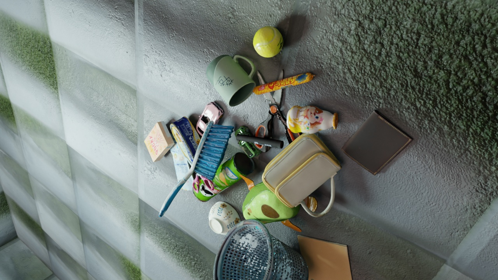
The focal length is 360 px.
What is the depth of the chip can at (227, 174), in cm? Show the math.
Edges: (194, 195), (252, 158)
Real span across the view: about 20.2 cm
Span in the image = sqrt((252 - 194)^2 + (195 - 158)^2) = 69 px
Depth = focal length * real span / span in the image = 360 * 20.2 / 69 = 105.4 cm
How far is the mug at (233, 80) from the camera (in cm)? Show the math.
Edges: (230, 56), (230, 106)
Real span across the view: about 12.2 cm
Span in the image = 106 - 56 = 50 px
Depth = focal length * real span / span in the image = 360 * 12.2 / 50 = 87.8 cm
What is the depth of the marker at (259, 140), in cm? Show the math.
Edges: (236, 136), (283, 145)
Real span across the view: about 12.3 cm
Span in the image = sqrt((283 - 236)^2 + (145 - 136)^2) = 48 px
Depth = focal length * real span / span in the image = 360 * 12.3 / 48 = 92.2 cm
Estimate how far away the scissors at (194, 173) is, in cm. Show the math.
Edges: (185, 156), (186, 190)
Real span across the view: about 9.7 cm
Span in the image = sqrt((186 - 185)^2 + (190 - 156)^2) = 34 px
Depth = focal length * real span / span in the image = 360 * 9.7 / 34 = 102.7 cm
